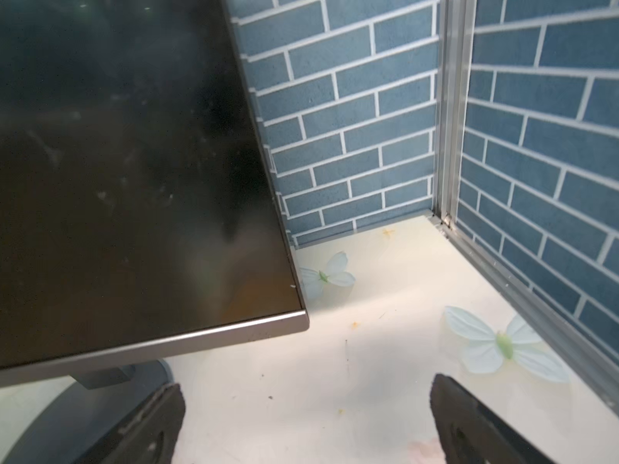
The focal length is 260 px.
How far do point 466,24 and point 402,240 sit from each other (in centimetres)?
29.2

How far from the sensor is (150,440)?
7.6cm

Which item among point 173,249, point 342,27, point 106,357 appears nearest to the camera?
point 173,249

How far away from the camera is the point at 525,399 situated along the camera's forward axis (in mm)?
246

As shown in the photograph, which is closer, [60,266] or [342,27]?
[60,266]

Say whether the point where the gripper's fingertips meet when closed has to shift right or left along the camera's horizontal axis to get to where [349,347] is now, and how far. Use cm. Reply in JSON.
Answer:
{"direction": "right", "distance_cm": 5.3}

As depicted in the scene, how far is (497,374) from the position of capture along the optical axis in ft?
0.88

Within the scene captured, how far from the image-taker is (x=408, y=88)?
417 millimetres

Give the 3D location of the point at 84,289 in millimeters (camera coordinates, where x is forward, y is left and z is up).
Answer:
(137, 124, -29)

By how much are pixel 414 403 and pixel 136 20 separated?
32.6 cm

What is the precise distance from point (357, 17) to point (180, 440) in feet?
1.75

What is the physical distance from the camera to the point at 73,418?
30.3cm

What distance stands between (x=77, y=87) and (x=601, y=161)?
15.51 inches

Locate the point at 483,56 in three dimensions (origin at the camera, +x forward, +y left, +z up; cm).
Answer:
(36.0, -22.9, 21.6)

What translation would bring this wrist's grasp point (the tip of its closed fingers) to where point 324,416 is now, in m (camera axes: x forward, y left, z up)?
(0.172, -0.018, -0.125)

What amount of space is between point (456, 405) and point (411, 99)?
44.0cm

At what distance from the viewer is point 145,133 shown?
0.10 meters

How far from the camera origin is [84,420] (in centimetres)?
29.9

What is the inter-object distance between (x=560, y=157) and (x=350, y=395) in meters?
0.33

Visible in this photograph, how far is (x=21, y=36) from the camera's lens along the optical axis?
8.4 cm

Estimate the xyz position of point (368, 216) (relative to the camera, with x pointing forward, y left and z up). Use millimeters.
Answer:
(521, -115, 27)

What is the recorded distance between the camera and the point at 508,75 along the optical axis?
0.33 metres

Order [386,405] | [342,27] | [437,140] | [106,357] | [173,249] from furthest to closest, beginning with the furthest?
[437,140], [342,27], [386,405], [106,357], [173,249]

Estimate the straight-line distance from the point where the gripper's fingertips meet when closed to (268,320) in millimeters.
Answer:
59

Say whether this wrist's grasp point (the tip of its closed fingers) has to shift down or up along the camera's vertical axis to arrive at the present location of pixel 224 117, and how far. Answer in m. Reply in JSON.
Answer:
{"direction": "up", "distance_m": 0.093}

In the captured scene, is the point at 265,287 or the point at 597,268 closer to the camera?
the point at 265,287
